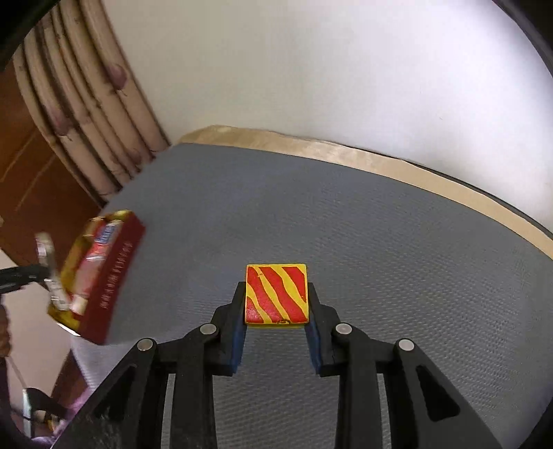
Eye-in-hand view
(1) Let me know the depth of point column 336, row 252. Answer in centimetres.
Solution: It's 25.0 cm away.
(2) What margin of depth does point column 258, row 133 have over point column 203, row 295 in centimetres?
Solution: It's 24.0 cm deeper.
(3) I want the depth gap: how far behind point column 321, row 278 is point column 209, row 126 in centimetres?
Solution: Point column 209, row 126 sits 39.6 cm further back.
(4) depth from camera for point column 148, row 345
Answer in centimetres.
Solution: I'd estimate 6.3 cm.
(5) At what distance from the camera does point column 175, row 126 appear in centimetres?
Solution: Close to 74.1 cm.
